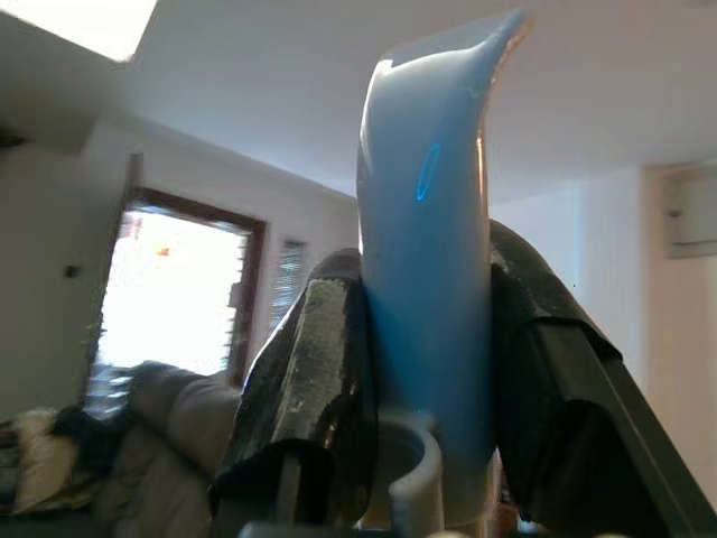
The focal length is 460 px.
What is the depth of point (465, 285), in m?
0.07
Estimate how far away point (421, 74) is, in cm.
6.8
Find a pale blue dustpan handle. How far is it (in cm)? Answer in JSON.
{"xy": [431, 224], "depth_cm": 6.4}
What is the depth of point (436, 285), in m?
0.07
